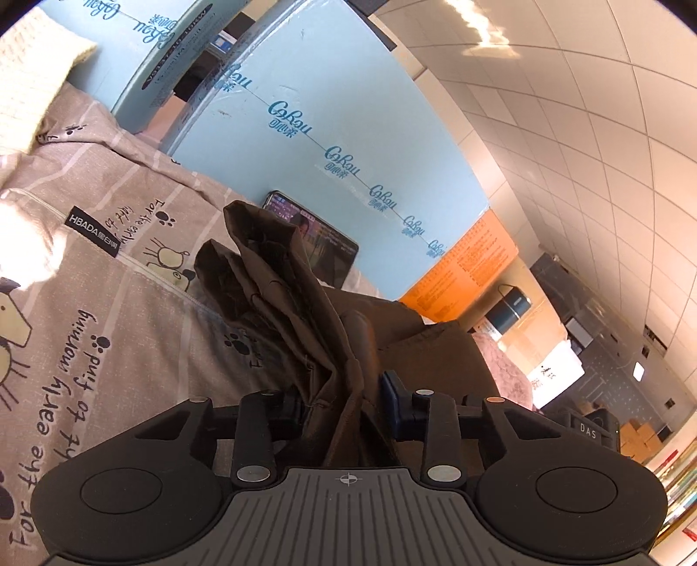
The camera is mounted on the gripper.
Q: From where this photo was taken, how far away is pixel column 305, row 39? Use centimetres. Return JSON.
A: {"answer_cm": 24.2}
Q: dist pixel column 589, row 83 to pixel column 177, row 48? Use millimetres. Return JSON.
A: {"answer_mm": 2622}
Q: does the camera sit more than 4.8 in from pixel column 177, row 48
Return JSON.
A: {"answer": true}
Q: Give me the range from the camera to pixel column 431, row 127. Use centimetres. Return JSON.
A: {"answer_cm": 37.7}
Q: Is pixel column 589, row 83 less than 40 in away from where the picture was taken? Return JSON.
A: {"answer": false}
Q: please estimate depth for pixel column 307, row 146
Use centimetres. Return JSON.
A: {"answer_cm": 33.0}
